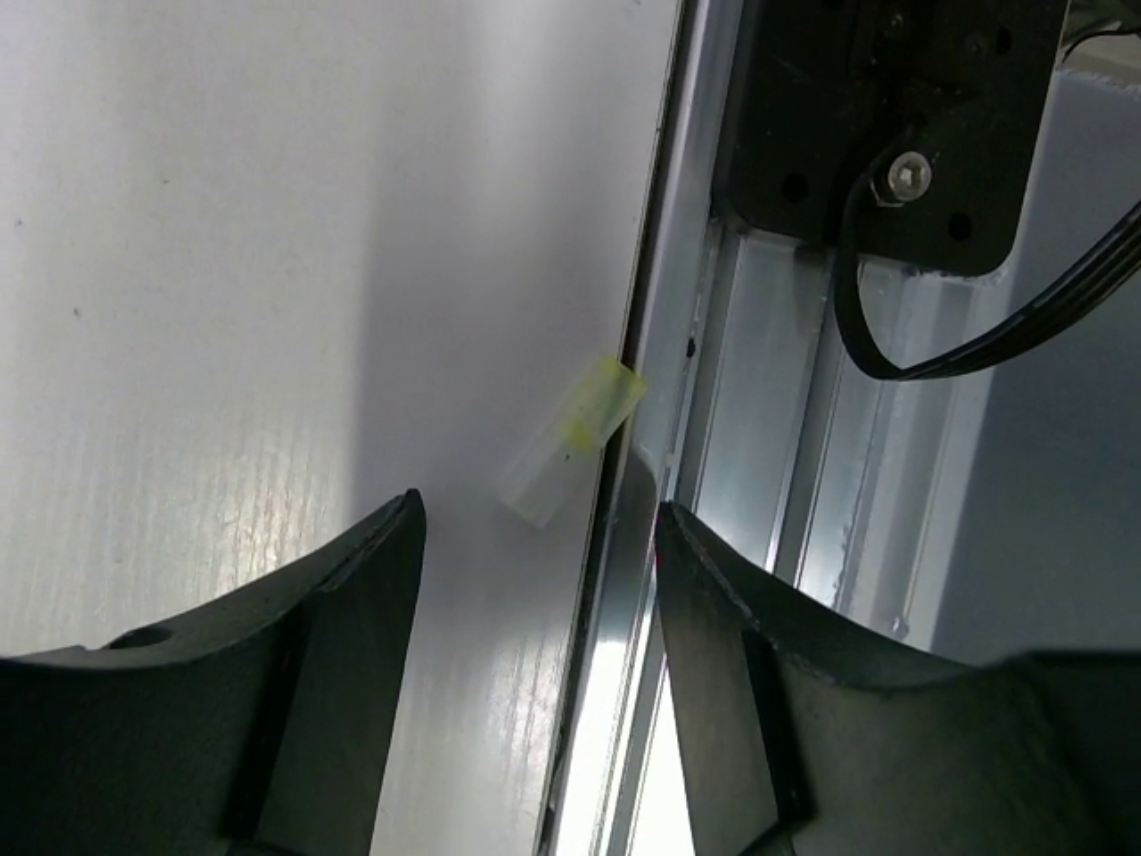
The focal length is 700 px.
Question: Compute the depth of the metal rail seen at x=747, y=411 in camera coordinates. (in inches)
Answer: Looks like 6.4 inches.

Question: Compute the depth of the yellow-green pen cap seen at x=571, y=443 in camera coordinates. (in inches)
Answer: Looks like 6.2 inches.

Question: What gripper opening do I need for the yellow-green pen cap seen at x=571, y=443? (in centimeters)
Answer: Around 1.3 centimeters, I'd say.

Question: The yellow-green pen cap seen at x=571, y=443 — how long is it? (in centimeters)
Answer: Around 4.1 centimeters, longest side.

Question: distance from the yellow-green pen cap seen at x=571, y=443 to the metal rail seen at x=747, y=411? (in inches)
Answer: Estimated: 1.6 inches.

